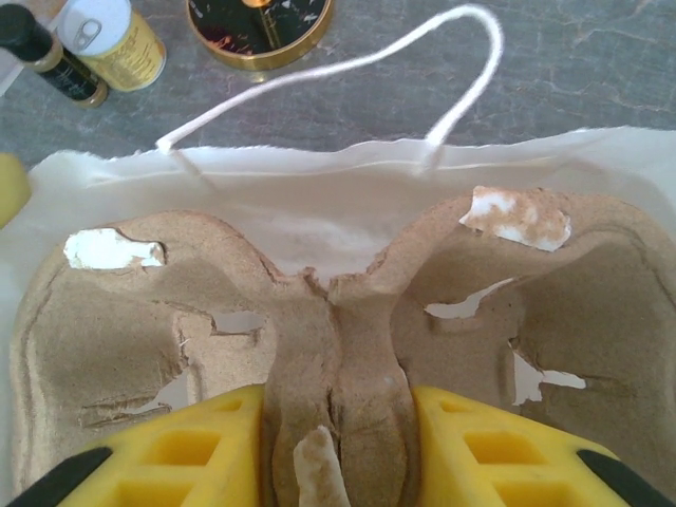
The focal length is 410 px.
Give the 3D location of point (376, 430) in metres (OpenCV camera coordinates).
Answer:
(0.006, 0.033, 0.075)

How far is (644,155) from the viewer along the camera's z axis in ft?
1.221

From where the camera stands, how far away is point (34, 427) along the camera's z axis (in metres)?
0.111

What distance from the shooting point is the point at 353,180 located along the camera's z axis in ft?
1.295

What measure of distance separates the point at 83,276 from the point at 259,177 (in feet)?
1.045

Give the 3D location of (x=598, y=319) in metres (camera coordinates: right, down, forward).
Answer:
(0.072, 0.020, 0.115)

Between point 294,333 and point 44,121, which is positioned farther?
point 44,121

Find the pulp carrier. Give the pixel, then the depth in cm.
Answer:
(138, 318), 11.7 cm

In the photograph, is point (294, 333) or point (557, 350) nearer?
point (294, 333)

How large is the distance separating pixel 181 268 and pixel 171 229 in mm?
12

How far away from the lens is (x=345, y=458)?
0.244ft

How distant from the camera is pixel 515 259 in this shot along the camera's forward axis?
0.093 meters

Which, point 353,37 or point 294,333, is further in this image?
point 353,37

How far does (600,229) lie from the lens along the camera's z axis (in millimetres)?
89

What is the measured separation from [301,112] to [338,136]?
1.85 inches

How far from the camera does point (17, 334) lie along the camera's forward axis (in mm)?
104

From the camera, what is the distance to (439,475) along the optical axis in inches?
2.62

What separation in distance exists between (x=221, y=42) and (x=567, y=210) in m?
0.424
